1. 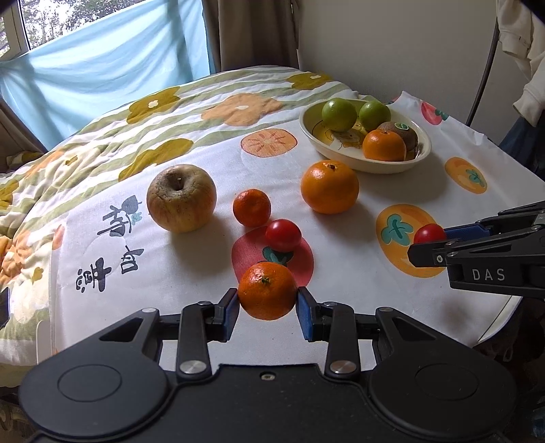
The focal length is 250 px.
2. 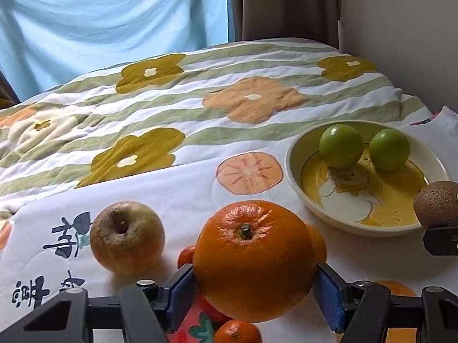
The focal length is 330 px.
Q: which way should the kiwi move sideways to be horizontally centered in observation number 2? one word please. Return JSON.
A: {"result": "left"}
